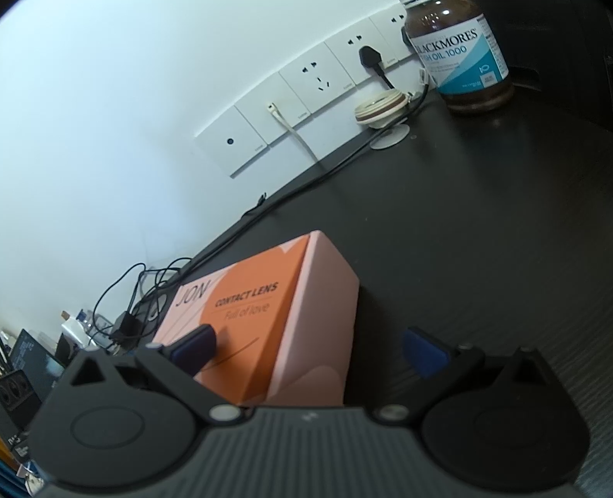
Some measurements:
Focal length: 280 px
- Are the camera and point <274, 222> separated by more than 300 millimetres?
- Yes
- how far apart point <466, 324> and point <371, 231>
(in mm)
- 128 millimetres
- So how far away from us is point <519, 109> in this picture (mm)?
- 220 millimetres
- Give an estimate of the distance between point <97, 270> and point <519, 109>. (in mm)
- 830 millimetres
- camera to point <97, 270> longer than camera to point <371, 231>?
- Yes
